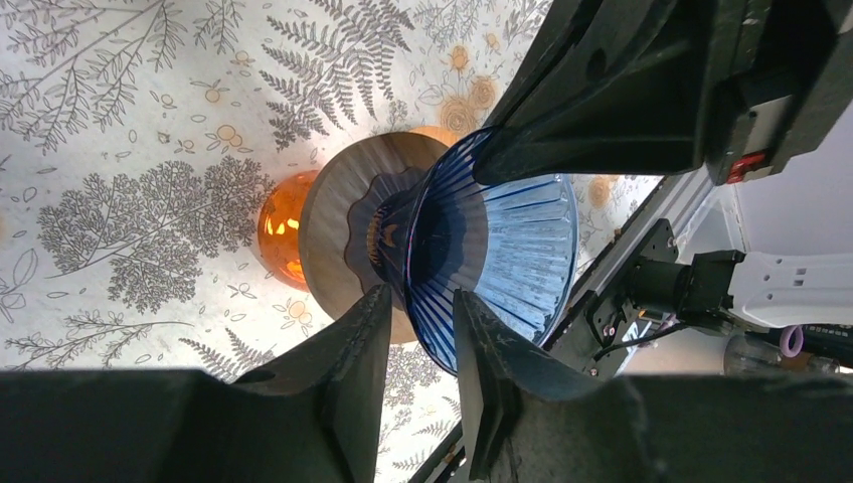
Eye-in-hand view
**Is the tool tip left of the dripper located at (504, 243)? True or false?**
true

